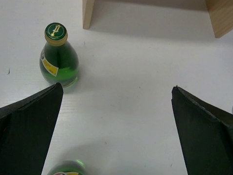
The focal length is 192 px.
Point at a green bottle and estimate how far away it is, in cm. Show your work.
Pixel: (57, 63)
Edges: (40, 55), (77, 55)
Size in the image = 77 - 40 = 37 px
True size: about 5.7 cm
Distance = focal length * true size / size in the image = 192 * 5.7 / 37 = 29.6 cm
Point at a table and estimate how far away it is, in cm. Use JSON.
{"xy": [139, 70], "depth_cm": 46.2}
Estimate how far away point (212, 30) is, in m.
0.572
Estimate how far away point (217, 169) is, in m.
0.077
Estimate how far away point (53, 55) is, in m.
0.277
